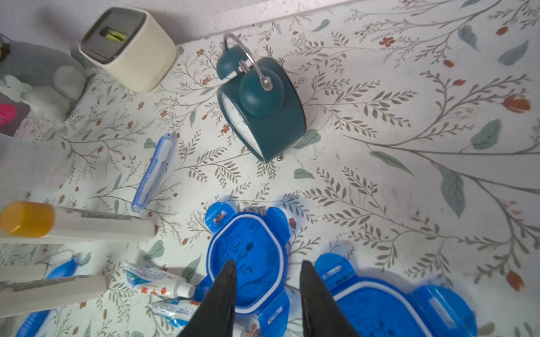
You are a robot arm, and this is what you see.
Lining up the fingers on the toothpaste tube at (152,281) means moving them 12.9 cm left and 11.3 cm down.
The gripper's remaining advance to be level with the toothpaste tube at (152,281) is 6.9 cm.
